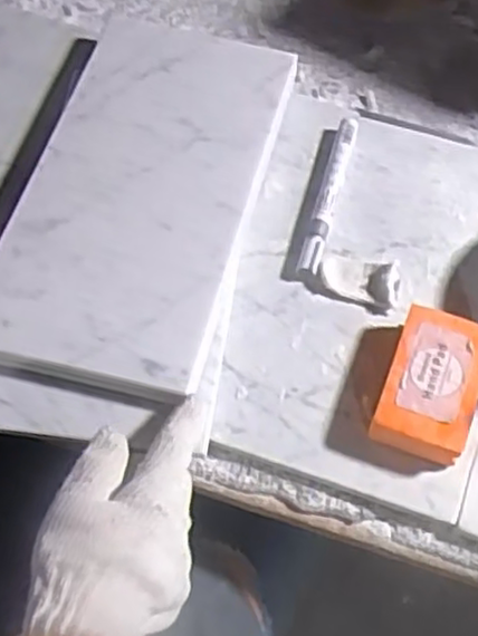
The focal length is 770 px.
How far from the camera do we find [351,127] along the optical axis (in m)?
0.603

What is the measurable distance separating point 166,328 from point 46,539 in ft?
0.511

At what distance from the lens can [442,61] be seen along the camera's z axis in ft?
2.227

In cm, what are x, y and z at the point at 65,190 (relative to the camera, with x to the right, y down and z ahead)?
(-12.1, -8.9, 55.4)

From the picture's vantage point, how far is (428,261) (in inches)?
22.02

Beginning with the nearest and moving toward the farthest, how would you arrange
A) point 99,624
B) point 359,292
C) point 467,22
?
1. point 99,624
2. point 359,292
3. point 467,22

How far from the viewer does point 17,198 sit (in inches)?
22.33

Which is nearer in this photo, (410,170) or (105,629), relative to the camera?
(105,629)

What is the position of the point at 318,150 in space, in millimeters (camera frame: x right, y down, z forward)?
(64, -132, 612)

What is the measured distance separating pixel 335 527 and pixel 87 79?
0.379 meters

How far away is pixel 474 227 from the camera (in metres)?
0.579

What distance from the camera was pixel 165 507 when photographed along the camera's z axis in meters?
0.416

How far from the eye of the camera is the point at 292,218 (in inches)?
22.89

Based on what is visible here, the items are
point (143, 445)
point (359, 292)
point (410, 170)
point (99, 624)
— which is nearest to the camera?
point (99, 624)

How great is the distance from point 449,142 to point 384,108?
0.062m

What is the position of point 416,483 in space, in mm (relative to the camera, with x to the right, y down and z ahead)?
(112, 105, 475)

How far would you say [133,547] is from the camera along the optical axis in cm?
39.8

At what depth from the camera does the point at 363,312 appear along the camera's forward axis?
53.7 cm

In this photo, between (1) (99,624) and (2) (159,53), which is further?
(2) (159,53)

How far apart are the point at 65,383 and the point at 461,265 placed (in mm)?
295

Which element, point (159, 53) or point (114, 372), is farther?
point (159, 53)

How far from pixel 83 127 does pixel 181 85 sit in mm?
84

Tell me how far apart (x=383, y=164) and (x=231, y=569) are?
1.082 feet
